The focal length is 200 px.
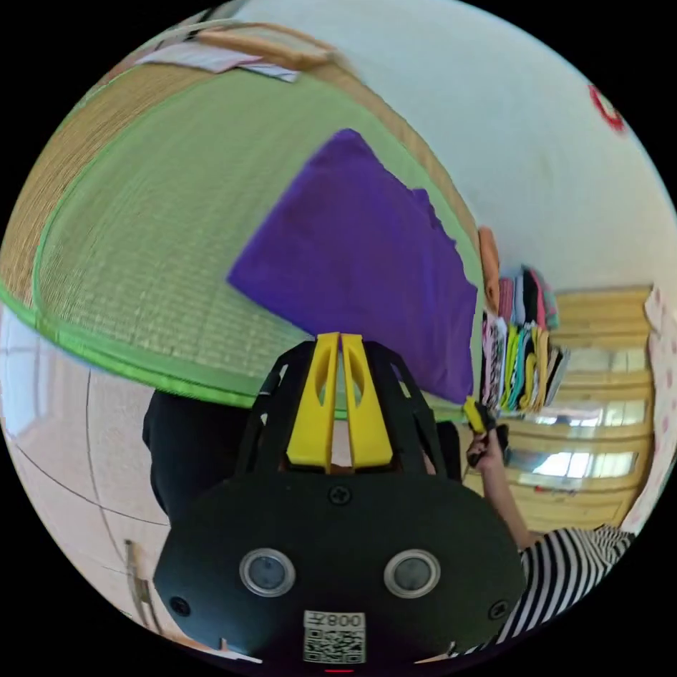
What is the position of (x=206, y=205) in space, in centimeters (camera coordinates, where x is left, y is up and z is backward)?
(15.3, 15.5, -17.2)

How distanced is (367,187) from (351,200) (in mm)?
64

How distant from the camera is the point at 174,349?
0.151 m

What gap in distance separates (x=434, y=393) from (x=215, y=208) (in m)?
0.513

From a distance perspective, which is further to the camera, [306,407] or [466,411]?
[466,411]

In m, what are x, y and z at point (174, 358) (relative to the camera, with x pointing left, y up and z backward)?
(0.155, -0.018, -0.150)

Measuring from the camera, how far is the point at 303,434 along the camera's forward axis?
68 mm

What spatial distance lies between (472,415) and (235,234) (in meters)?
0.708

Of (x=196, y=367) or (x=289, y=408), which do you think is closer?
(x=289, y=408)

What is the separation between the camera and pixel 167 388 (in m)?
0.143

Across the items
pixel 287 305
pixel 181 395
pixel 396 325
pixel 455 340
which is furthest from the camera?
pixel 455 340

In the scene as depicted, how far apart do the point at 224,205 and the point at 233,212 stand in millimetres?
16

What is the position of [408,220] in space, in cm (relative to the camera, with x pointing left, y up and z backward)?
(-14.8, 25.0, -36.5)

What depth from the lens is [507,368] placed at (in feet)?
2.336

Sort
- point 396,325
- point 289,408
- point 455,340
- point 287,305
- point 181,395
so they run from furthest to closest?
point 455,340 > point 396,325 > point 287,305 > point 181,395 > point 289,408

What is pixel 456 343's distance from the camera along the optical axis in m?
0.507

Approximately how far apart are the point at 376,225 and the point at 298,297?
20.2 centimetres

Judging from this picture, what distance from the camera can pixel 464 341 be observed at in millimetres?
560

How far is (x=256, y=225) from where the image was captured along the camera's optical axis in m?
0.212

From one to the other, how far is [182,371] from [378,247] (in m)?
0.318

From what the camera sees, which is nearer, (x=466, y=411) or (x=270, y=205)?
(x=270, y=205)

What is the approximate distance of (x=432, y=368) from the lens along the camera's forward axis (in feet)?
1.303

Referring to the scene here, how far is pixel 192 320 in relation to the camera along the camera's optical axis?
0.164m
